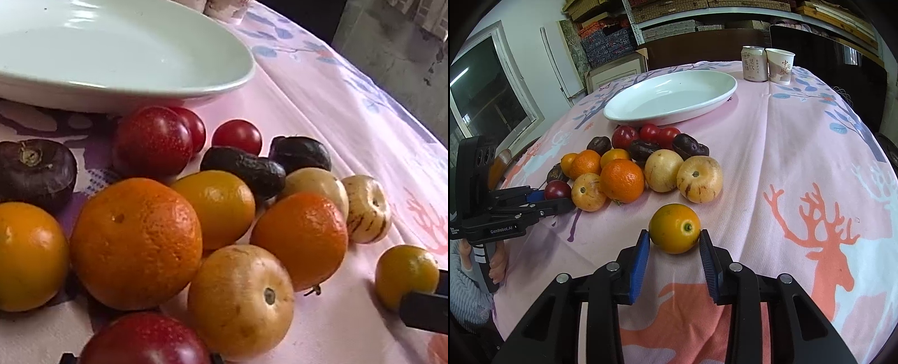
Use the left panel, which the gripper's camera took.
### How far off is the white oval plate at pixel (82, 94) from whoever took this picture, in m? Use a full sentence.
Looking through the camera, the white oval plate at pixel (82, 94) is about 0.183 m away.

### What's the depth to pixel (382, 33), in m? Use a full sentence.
Seen from the camera, pixel (382, 33) lies at a depth of 1.499 m.

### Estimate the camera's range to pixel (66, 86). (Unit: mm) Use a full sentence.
The distance between the lens and pixel (66, 86) is 175 mm.

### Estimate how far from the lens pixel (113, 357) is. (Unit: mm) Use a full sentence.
The range from the camera to pixel (113, 357) is 89 mm.

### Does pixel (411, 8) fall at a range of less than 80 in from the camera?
yes

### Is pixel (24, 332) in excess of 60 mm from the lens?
yes

